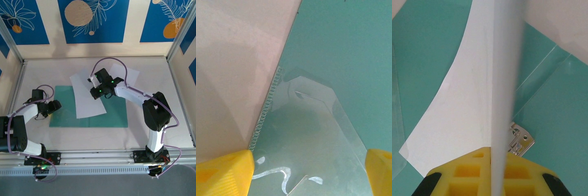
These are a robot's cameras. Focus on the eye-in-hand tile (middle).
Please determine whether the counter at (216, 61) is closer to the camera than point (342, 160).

yes

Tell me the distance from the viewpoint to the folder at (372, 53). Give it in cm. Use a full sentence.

The depth of the folder at (372, 53) is 11.5 cm.

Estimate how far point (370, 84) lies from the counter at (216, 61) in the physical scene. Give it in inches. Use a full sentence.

In the real scene, the counter at (216, 61) and point (370, 84) are separated by 4.1 in, point to point.

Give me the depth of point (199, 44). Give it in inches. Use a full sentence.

Point (199, 44) is at a depth of 3.1 in.

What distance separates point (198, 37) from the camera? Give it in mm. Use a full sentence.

The range from the camera to point (198, 37) is 77 mm.

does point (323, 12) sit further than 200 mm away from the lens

no

